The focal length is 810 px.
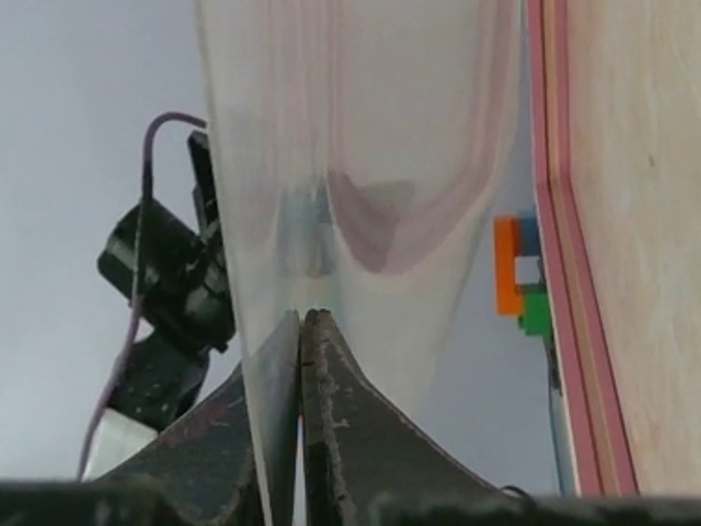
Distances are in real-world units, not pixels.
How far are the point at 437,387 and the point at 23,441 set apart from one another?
545mm

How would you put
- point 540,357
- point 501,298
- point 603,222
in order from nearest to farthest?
1. point 603,222
2. point 501,298
3. point 540,357

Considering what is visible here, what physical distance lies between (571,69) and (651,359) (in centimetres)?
22.3

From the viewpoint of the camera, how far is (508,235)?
618 millimetres

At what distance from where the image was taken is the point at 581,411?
1.166ft

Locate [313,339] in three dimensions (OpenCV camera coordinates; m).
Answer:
(-0.006, 0.012, 0.127)

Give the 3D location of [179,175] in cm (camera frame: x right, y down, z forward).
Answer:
(-18.0, -9.2, 83.5)

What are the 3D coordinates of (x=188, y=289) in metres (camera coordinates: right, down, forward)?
(-0.122, 0.019, 0.603)

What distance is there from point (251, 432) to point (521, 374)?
0.846 meters

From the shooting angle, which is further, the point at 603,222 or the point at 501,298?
the point at 501,298

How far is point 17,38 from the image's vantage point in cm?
78.6

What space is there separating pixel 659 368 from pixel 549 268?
0.629 ft

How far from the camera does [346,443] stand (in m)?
0.087

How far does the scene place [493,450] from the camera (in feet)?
3.142

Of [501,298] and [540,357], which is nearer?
[501,298]

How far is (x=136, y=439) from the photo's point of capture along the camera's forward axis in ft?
2.074

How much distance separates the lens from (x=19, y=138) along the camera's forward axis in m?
0.838

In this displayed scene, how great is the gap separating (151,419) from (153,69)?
0.355 m

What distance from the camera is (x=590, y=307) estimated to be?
398mm

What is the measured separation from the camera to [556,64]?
17.91 inches

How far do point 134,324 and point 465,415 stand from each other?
45.8 centimetres

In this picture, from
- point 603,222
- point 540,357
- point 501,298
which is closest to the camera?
point 603,222
